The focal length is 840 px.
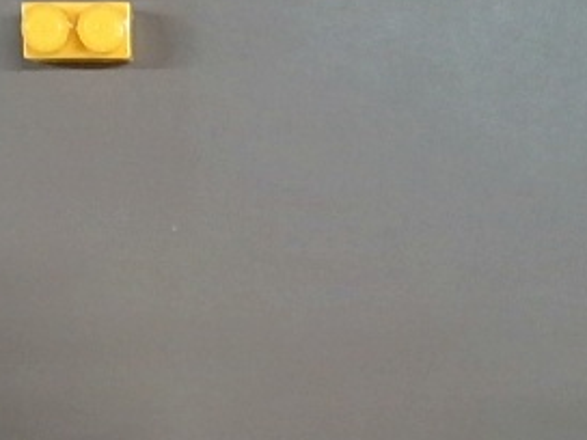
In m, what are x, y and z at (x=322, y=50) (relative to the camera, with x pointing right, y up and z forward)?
(0.016, 0.103, 0.542)

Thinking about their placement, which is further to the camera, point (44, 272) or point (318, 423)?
point (318, 423)

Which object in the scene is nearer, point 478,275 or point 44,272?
point 44,272

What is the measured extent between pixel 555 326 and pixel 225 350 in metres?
0.222

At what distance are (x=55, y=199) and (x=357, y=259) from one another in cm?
20.1

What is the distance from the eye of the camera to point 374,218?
22.12 inches

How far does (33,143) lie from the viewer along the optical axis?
0.524 meters

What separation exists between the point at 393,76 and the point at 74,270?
237 mm

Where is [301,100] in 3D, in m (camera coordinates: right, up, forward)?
(0.003, 0.074, 0.544)

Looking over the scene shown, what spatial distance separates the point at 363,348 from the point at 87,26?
27.3cm

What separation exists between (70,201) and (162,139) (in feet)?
0.236

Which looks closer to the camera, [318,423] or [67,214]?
[67,214]

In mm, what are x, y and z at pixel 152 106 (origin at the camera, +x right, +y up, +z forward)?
(-90, 71, 531)

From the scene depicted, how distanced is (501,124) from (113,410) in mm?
314

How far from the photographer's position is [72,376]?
1.796ft

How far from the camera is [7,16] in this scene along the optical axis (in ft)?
1.676

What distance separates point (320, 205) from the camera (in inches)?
21.88

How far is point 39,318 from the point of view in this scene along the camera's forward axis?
539 millimetres

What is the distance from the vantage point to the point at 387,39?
547 mm

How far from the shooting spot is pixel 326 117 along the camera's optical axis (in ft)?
1.798

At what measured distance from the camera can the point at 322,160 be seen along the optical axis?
1.809 ft
